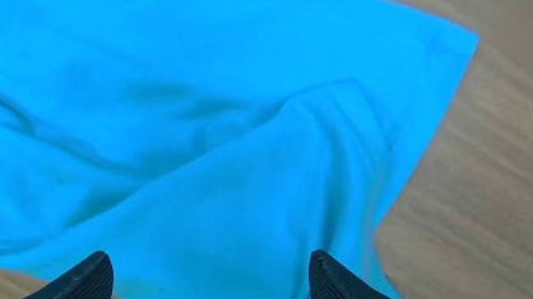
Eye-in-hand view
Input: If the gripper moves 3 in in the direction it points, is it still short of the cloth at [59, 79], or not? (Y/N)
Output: Y
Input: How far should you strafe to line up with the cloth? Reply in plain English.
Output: 2.8 in to the left.
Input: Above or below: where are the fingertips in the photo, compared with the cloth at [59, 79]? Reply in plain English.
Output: In the photo, the fingertips are below the cloth at [59, 79].
